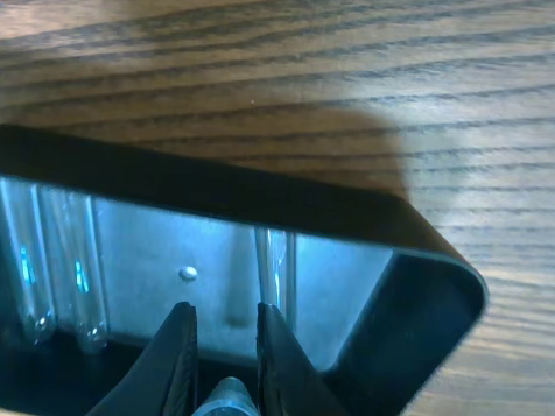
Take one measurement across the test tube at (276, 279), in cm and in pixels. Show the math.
Actual span ≈ 1.5 cm
Opposite edges: (259, 279), (295, 279)
Span in pixels = 295 − 259 = 36 px
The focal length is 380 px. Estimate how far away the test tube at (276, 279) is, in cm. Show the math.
Depth = focal length × actual span ÷ span in pixels = 380 × 1.5 ÷ 36 = 15.8 cm
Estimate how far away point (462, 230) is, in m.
0.145
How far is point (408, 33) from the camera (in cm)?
11.1
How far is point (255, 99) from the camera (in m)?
0.125
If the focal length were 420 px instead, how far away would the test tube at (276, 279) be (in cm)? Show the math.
Depth = focal length × actual span ÷ span in pixels = 420 × 1.5 ÷ 36 = 17.5 cm
